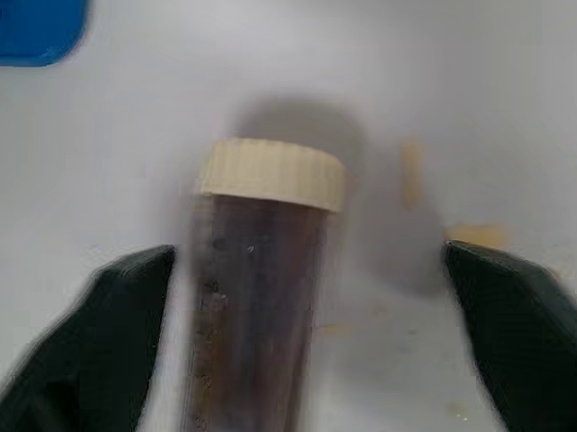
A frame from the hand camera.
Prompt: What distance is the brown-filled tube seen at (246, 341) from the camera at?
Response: It's 0.086 m away.

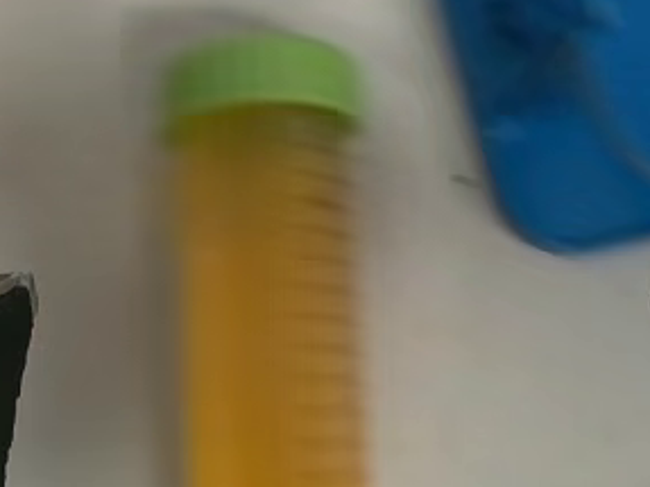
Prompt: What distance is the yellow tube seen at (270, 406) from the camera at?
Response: It's 0.139 m away.

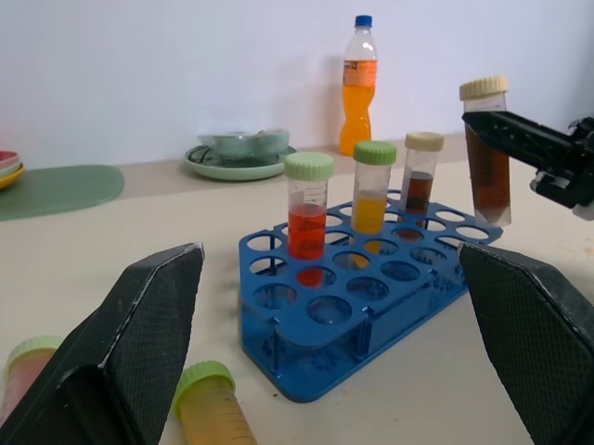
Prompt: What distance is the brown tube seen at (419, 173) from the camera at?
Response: It's 0.342 m away.

